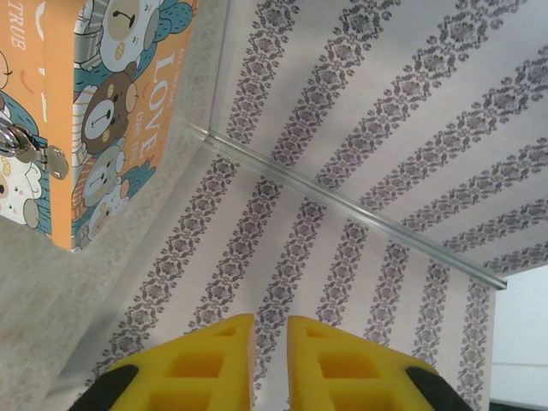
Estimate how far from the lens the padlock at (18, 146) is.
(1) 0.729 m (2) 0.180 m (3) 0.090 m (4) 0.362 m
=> 2
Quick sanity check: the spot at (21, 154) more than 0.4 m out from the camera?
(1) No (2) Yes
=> 1
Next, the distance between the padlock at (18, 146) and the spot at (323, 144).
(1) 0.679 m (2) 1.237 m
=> 1
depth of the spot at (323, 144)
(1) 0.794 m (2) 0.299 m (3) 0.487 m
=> 1
